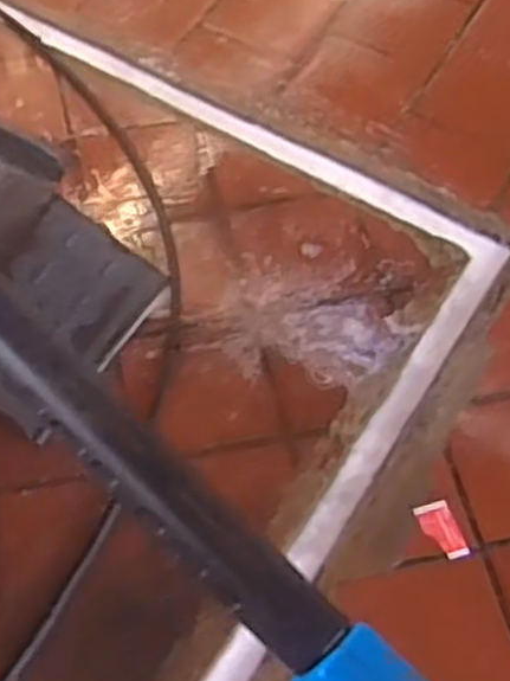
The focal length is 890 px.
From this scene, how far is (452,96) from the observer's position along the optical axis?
237.8cm

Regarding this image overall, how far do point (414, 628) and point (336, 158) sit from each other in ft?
3.88

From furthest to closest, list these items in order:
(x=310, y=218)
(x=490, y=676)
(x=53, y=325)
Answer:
(x=310, y=218)
(x=53, y=325)
(x=490, y=676)

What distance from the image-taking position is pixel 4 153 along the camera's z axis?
2.13m

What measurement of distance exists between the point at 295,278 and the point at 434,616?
83.1cm

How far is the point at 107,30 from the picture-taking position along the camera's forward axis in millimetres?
2729

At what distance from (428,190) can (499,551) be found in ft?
3.05

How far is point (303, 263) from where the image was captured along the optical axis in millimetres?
2144

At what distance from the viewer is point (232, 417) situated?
1.90m

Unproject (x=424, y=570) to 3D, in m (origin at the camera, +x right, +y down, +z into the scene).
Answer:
(0.343, 0.464, 1.787)

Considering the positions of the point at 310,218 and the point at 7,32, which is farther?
the point at 7,32

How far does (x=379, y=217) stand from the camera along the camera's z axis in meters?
2.27

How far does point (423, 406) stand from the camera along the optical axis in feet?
6.41

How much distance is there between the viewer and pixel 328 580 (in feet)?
5.84

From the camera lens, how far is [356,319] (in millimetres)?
2044

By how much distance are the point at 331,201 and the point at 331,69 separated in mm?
630

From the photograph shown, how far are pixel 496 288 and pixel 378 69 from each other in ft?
2.58

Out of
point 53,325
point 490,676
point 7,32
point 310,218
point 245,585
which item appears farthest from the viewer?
point 7,32

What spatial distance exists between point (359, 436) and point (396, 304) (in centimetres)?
35.6

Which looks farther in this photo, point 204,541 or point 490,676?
point 490,676

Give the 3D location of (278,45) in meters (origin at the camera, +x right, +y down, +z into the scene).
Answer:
(0.065, -0.836, 2.699)

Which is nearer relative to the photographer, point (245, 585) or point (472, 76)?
point (245, 585)

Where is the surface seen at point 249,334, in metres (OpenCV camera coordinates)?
(-0.014, -0.011, 2.046)
